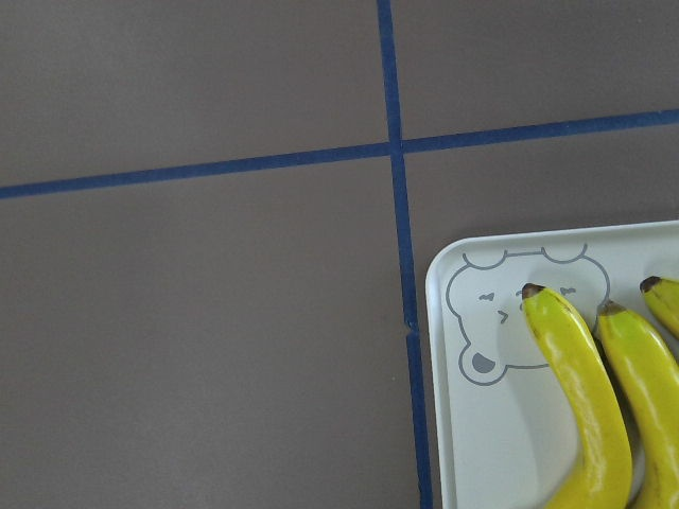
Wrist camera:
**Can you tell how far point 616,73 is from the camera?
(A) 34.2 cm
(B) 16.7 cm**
(A) 34.2 cm

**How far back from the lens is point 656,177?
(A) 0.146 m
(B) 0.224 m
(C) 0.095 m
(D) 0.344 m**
(D) 0.344 m

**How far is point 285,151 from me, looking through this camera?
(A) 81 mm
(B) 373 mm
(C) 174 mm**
(B) 373 mm

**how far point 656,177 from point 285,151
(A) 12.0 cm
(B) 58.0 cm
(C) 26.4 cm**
(C) 26.4 cm

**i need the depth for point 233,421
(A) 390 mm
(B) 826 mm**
(A) 390 mm

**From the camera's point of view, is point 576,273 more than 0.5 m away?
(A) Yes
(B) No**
(B) No

